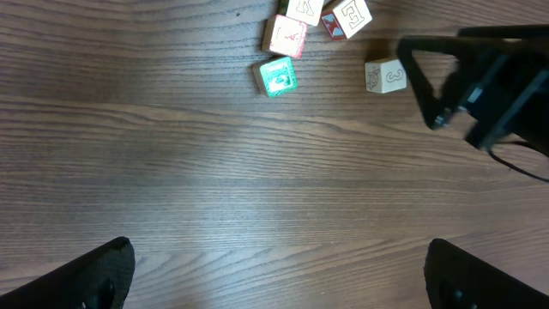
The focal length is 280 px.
Of pixel (242,72) and pixel (371,93), the more remote from the camera is pixel (371,93).
In the comparison between pixel (170,269) and pixel (92,267), the closer to the camera is pixel (92,267).
From where the picture was taken, pixel (190,246) is about 309 mm away.
The depth of pixel (293,21) is 236 mm.
Seen from the camera, pixel (28,116) lies at a depth of 229 mm.
